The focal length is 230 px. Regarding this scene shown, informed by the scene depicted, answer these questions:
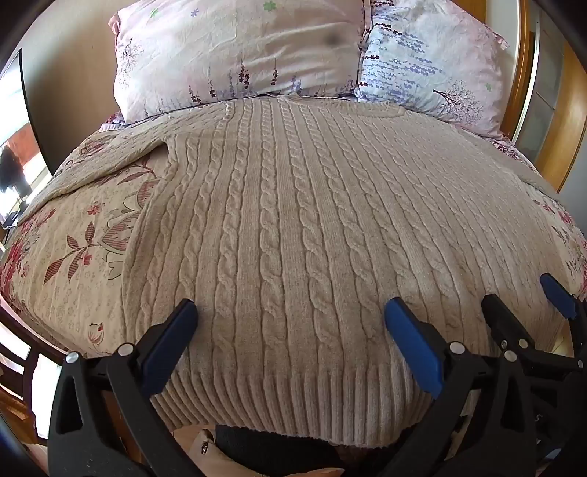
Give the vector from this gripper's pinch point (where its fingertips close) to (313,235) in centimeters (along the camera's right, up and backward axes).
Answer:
(1.3, 3.8, -0.8)

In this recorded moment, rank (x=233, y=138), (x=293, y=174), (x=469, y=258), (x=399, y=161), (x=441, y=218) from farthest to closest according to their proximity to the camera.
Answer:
(x=233, y=138) > (x=399, y=161) > (x=293, y=174) > (x=441, y=218) > (x=469, y=258)

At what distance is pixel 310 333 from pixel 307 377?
2.2 centimetres

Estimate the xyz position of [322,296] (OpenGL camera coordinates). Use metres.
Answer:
(0.016, -0.029, -0.112)

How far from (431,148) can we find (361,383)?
287 millimetres

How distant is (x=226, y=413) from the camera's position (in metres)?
0.08

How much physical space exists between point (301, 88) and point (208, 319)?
1.378 feet

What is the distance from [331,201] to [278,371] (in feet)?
0.38

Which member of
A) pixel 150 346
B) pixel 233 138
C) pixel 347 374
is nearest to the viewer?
pixel 150 346

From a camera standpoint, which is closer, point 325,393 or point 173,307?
point 325,393

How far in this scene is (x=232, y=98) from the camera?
369 mm

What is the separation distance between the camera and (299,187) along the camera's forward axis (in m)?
0.17

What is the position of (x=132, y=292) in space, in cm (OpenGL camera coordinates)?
(-9.6, -3.2, -10.9)

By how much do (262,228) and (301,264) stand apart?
1.46 inches

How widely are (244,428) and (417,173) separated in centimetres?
24.6

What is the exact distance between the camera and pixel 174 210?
153 mm

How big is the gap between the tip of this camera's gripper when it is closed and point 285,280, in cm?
1.8

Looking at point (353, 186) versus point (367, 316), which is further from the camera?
point (353, 186)

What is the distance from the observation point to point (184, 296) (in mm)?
112

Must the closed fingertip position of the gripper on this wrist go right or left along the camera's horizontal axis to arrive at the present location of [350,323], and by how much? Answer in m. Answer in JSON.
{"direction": "right", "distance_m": 0.029}

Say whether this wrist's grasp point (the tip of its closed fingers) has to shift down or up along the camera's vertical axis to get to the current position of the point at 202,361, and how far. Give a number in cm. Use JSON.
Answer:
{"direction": "down", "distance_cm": 2.4}

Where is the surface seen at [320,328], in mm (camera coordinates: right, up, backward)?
(13, -43, -102)

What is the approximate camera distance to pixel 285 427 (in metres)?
0.08

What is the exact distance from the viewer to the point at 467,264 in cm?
12.0

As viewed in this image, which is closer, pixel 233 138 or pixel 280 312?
pixel 280 312

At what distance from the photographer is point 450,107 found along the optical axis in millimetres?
323

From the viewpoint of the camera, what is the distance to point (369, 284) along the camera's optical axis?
4.57 inches
